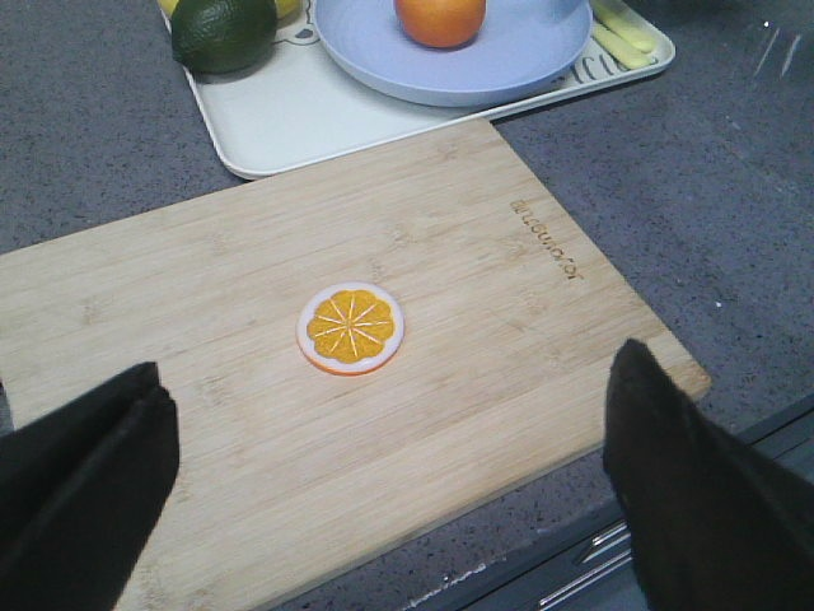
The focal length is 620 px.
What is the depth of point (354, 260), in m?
0.365
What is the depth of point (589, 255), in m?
0.373
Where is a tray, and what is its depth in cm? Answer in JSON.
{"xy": [295, 113], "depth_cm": 46.9}
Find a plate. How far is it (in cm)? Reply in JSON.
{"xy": [529, 41], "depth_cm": 53.5}
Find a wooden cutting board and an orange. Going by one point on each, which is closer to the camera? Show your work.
Wooden cutting board: pixel (314, 470), depth ≈ 28.7 cm
Orange: pixel (441, 24), depth ≈ 49.0 cm
Comparison: 28.7 < 49.0
Closer: wooden cutting board
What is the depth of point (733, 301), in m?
0.369
